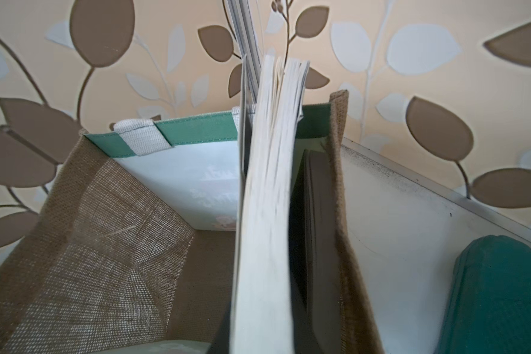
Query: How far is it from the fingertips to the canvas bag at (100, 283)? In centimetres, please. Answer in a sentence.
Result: From the end effector fingertips to the canvas bag it is 19.1 centimeters.
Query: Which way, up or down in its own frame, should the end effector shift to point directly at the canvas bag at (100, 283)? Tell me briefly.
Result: It's down.
